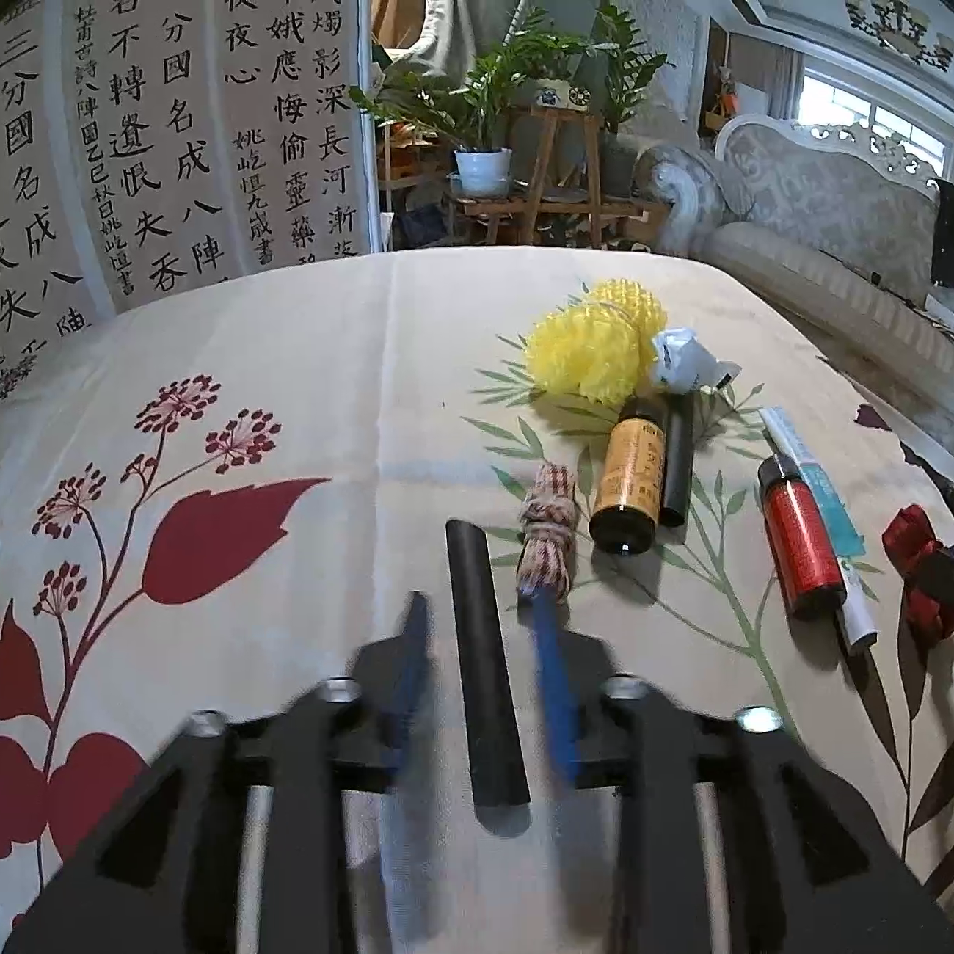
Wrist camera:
**Question:** Can you see whether the black tube seen at (x=492, y=733) or the red bottle seen at (x=806, y=561) is farther from the camera?
**Answer:** red bottle

**Question:** More than 0.03 m wide: is that true of the black tube seen at (x=492, y=733)? Answer yes or no.
**Answer:** No

